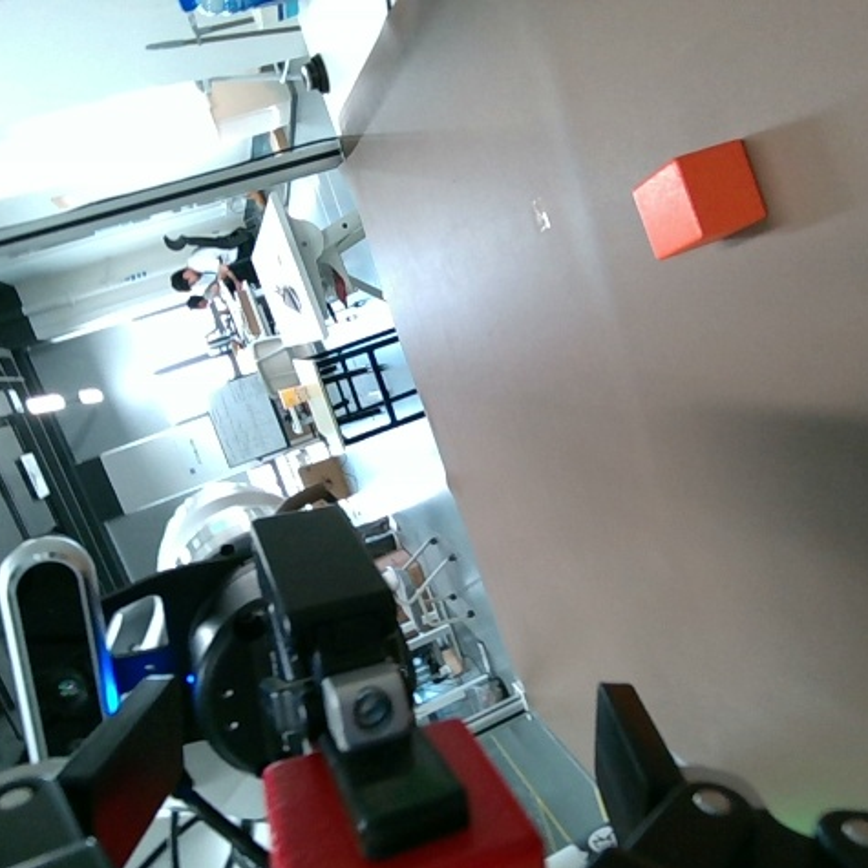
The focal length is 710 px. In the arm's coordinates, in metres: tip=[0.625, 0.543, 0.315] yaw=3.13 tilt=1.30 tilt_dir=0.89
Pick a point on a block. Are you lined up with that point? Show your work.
Block: pixel (702, 200)
Spot straight below the gripper: (396, 698)
Gap right in the picture: about -0.203 m, after correcting for the viewing angle (in raw pixels, the point is right of the landing spot)
Gap up in the picture: about -0.089 m, after correcting for the viewing angle (in raw pixels, the point is above the landing spot)
Picture right, in the arm's axes = (cos(yaw), sin(yaw)) = (cos(3.13), sin(3.13)) = (-1.000, 0.012)
Picture up, in the arm's axes = (-sin(yaw), cos(yaw)) = (-0.012, -1.000)
Move = gap right * picture right + gap up * picture up = -0.203 * (-1.000, 0.012) + (-0.089) * (-0.012, -1.000) = (0.204, 0.087) m
Target = tip + move = (0.625, 0.543) + (0.204, 0.087) = (0.829, 0.630) m
Length of the move = sqrt(0.204^2 + 0.087^2) = 0.222 m
Lined up (within 0.02 m)? 0.222 >= 0.02, so no
